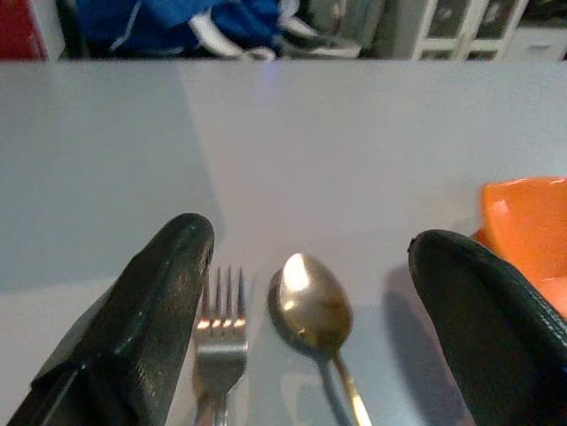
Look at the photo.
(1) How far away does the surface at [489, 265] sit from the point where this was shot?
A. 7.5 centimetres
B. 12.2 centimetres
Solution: A. 7.5 centimetres
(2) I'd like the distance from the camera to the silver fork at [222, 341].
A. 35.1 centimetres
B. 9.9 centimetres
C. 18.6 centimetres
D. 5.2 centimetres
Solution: C. 18.6 centimetres
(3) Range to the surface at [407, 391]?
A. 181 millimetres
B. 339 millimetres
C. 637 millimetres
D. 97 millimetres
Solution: A. 181 millimetres
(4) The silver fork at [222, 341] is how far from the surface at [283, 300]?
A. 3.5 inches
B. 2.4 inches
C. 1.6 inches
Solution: C. 1.6 inches
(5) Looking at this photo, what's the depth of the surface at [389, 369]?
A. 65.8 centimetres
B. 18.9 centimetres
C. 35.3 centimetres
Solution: B. 18.9 centimetres
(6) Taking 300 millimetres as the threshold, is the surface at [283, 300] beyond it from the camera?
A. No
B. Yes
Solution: A. No
